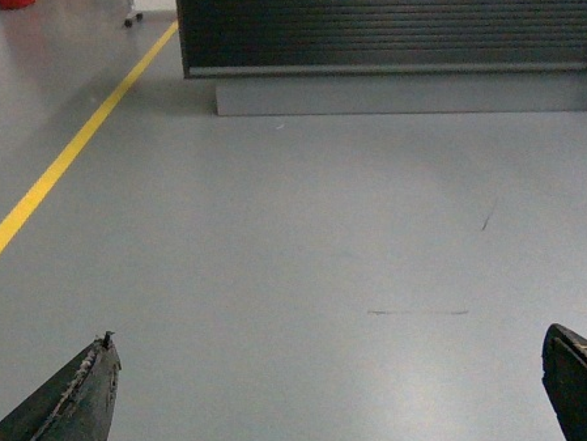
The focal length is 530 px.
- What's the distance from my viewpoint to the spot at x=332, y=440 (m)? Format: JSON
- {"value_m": 0.74}
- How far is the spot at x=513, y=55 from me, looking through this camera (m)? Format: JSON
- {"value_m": 1.70}
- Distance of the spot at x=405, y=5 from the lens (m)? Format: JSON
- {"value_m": 1.62}
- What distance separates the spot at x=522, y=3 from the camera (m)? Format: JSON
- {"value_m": 1.63}
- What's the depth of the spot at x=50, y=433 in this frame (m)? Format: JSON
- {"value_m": 0.08}
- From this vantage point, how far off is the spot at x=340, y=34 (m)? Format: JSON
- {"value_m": 1.66}
